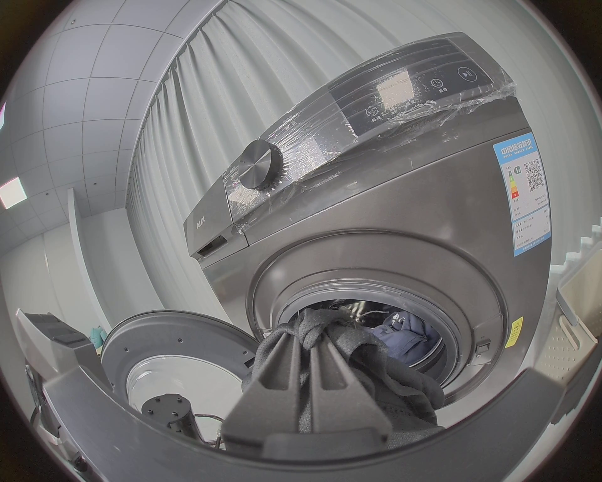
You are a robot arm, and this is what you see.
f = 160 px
Operator: Between the point at (x=204, y=127) and the point at (x=178, y=348), which is nearer the lens?
Robot: point at (x=178, y=348)
Operator: Kindly provide the distance between the point at (x=241, y=205) and the point at (x=204, y=127). (in inches)
Robot: 45.0
Operator: The point at (x=429, y=308) is how far from the camera (inches)?
Robot: 5.9
Operator: depth from camera for the point at (x=241, y=205)
(in inches)
Robot: 8.4
